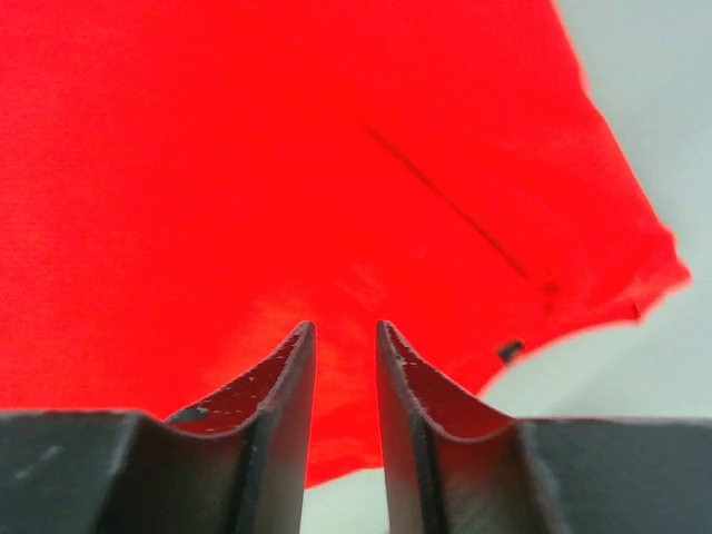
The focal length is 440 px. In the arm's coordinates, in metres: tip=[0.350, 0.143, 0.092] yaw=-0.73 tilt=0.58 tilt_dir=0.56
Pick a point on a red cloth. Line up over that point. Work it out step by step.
Red cloth: pixel (216, 166)
Where the gripper would land: (319, 263)
Offset right in the image ≈ -0.046 m
Offset up in the image ≈ 0.049 m
Image right, in the arm's axes = (cos(yaw), sin(yaw)) = (cos(-0.73), sin(-0.73)) = (0.745, -0.667)
Image up, in the arm's axes = (-sin(yaw), cos(yaw)) = (0.667, 0.745)
Move = offset right × image right + offset up × image up = -0.046 × (0.745, -0.667) + 0.049 × (0.667, 0.745) = (-0.002, 0.067) m
New position = tip + move = (0.350, 0.143) + (-0.002, 0.067) = (0.348, 0.210) m
Length of the move = √((-0.002)² + 0.067²) = 0.067 m
Already lined up (within 0.02 m)? 0.067 ≥ 0.02, so no
